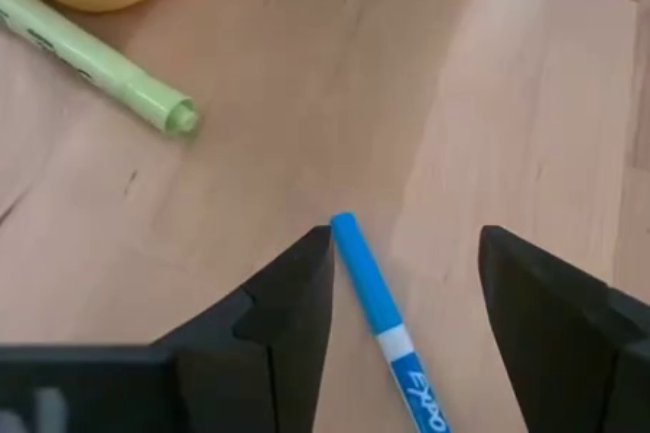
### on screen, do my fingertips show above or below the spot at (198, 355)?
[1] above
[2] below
1

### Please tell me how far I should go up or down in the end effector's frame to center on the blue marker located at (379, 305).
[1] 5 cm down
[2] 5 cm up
1

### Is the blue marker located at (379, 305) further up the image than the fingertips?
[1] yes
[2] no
2

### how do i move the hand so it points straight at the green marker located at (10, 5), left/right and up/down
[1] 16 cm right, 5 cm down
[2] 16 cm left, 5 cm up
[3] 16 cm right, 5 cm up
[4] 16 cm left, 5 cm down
2

